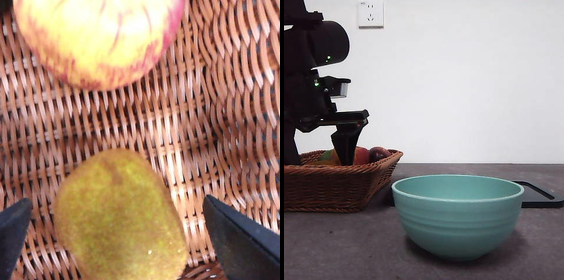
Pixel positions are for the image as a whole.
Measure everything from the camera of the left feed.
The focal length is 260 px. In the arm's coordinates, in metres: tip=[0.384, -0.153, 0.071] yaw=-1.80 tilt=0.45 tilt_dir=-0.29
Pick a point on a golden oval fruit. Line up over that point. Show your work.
Golden oval fruit: pixel (120, 216)
Where the gripper would land: (120, 204)
Gap right in the image ≈ 0.000 m
Gap up in the image ≈ -0.003 m
Image right, in the arm's axes = (cos(yaw), sin(yaw)) = (cos(-1.80), sin(-1.80)) = (-0.227, -0.974)
Image up, in the arm's axes = (-sin(yaw), cos(yaw)) = (0.974, -0.227)
Move = gap right * image right + gap up * image up = 0.000 * (-0.227, -0.974) + (-0.003) * (0.974, -0.227) = (-0.003, 0.001) m
Target = tip + move = (0.384, -0.153) + (-0.003, 0.001) = (0.381, -0.152) m
Length of the move = sqrt((-0.003)^2 + 0.001^2) = 0.003 m
Lined up before the move (within 0.02 m)? 0.003 < 0.02, so yes
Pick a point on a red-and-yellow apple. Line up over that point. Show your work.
Red-and-yellow apple: pixel (99, 35)
Where the gripper would land: (120, 204)
Gap right in the image ≈ -0.008 m
Gap up in the image ≈ 0.064 m
Image right, in the arm's axes = (cos(yaw), sin(yaw)) = (cos(-1.80), sin(-1.80)) = (-0.227, -0.974)
Image up, in the arm's axes = (-sin(yaw), cos(yaw)) = (0.974, -0.227)
Move = gap right * image right + gap up * image up = -0.008 * (-0.227, -0.974) + 0.064 * (0.974, -0.227) = (0.064, -0.007) m
Target = tip + move = (0.384, -0.153) + (0.064, -0.007) = (0.448, -0.160) m
Length of the move = sqrt(0.064^2 + (-0.007)^2) = 0.064 m
Lined up before the move (within 0.02 m)? 0.064 >= 0.02, so no
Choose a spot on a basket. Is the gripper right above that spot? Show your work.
Basket: pixel (230, 116)
Where the gripper would land: (120, 204)
Gap right in the image ≈ 0.062 m
Gap up in the image ≈ 0.043 m
Image right, in the arm's axes = (cos(yaw), sin(yaw)) = (cos(-1.80), sin(-1.80)) = (-0.227, -0.974)
Image up, in the arm's axes = (-sin(yaw), cos(yaw)) = (0.974, -0.227)
Move = gap right * image right + gap up * image up = 0.062 * (-0.227, -0.974) + 0.043 * (0.974, -0.227) = (0.028, -0.070) m
Target = tip + move = (0.384, -0.153) + (0.028, -0.070) = (0.412, -0.223) m
Length of the move = sqrt(0.028^2 + (-0.070)^2) = 0.075 m
Lined up (within 0.02 m)? 0.075 >= 0.02, so no
